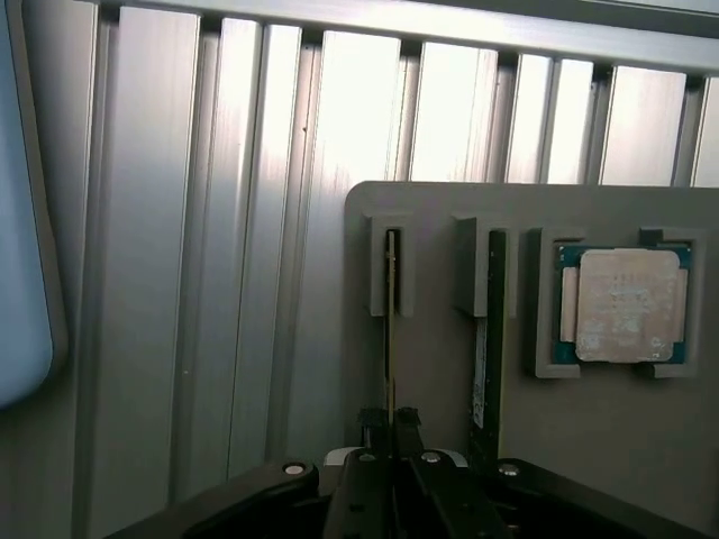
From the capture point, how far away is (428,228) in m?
0.175

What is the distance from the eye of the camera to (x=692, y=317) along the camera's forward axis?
6.64 inches

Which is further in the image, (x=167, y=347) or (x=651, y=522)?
(x=167, y=347)

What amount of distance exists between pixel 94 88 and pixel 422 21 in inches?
5.26

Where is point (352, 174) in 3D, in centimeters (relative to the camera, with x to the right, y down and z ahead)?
(-0.2, -4.0, 17.9)

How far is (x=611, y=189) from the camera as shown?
0.178m

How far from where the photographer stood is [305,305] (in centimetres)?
18.1

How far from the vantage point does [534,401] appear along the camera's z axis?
18.0 centimetres

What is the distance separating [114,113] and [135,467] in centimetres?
14.5

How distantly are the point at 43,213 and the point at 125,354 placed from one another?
0.202ft

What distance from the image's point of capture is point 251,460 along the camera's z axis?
18.5 centimetres

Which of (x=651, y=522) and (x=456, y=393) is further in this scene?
(x=456, y=393)

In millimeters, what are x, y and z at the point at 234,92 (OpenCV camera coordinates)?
(-50, -73, 176)

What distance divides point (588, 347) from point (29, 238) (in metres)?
0.203

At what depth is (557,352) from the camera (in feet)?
0.553

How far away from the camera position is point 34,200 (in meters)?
0.151

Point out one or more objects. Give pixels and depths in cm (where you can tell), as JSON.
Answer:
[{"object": "square CPU chip", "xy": [626, 304], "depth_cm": 16.5}, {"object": "bigger dark card", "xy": [494, 338], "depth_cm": 15.5}, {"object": "grey holder", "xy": [449, 202], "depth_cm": 17.6}, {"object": "ram", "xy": [392, 338]}]
